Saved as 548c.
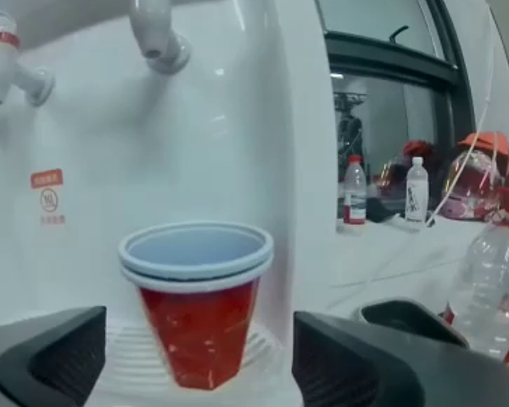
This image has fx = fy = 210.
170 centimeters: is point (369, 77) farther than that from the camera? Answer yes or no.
No.
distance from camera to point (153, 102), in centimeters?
12.5 centimeters.
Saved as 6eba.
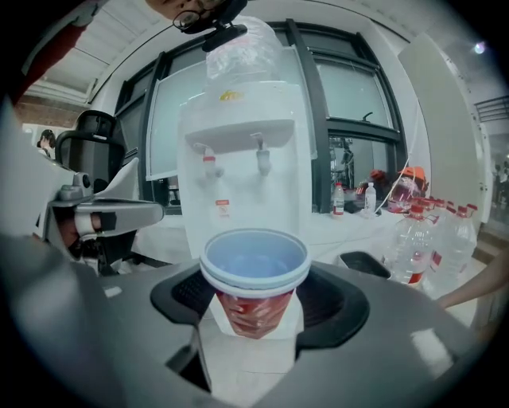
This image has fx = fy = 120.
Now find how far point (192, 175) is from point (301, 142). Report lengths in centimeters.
25.6 centimeters.
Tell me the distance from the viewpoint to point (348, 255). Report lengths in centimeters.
55.2 centimeters.
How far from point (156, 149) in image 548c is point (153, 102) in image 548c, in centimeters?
3.4 centimeters.
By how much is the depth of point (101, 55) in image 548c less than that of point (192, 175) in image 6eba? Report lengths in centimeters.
15.5 centimeters.
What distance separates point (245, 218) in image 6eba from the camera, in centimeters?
28.6 centimeters.
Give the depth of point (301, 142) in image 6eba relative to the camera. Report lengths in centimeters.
22.2 centimeters.
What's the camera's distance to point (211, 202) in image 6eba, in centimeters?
28.7 centimeters.
